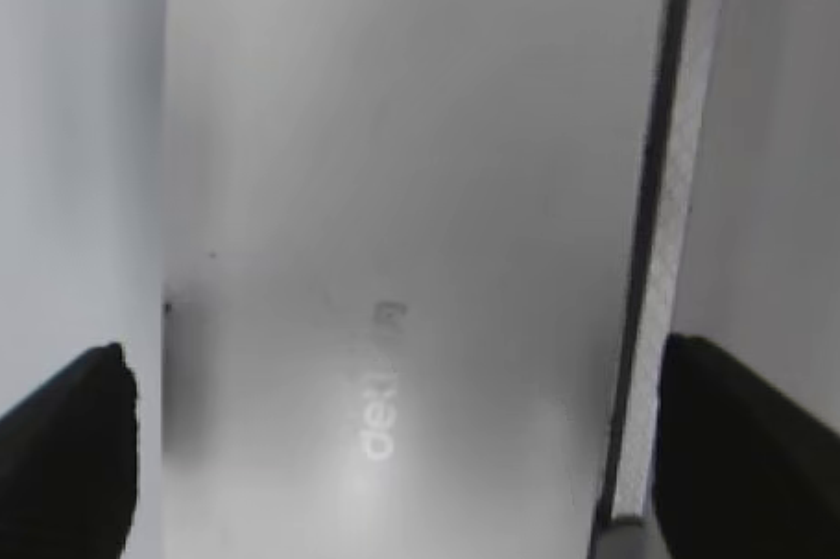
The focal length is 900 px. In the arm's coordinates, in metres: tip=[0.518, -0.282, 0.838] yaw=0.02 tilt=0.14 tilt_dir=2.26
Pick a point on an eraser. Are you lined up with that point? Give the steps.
Eraser: pixel (408, 301)
Where the gripper would land: (395, 377)
Gap right in the picture ≈ 0.001 m
Gap up in the picture ≈ 0.011 m
Picture right, in the arm's axes = (cos(yaw), sin(yaw)) = (cos(0.02), sin(0.02)) = (1.000, 0.020)
Picture up, in the arm's axes = (-sin(yaw), cos(yaw)) = (-0.020, 1.000)
Move = gap right × picture right + gap up × picture up = 0.001 × (1.000, 0.020) + 0.011 × (-0.020, 1.000) = (0.001, 0.011) m
New position = tip + move = (0.518, -0.282) + (0.001, 0.011) = (0.519, -0.271) m
Distance to move = √(0.001² + 0.011²) = 0.011 m
Lined up (within 0.02 m)? 0.011 < 0.02, so yes
